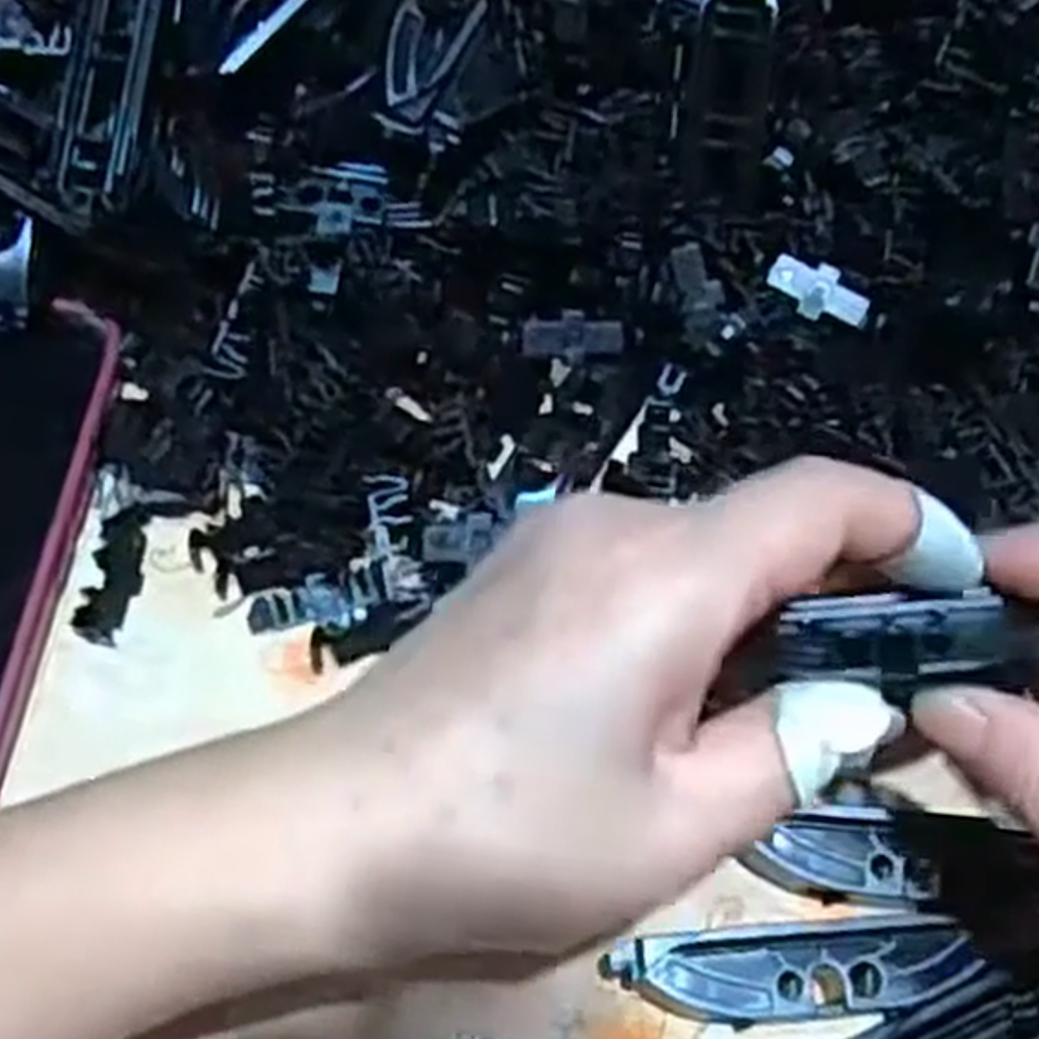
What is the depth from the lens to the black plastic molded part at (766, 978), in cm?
27.5
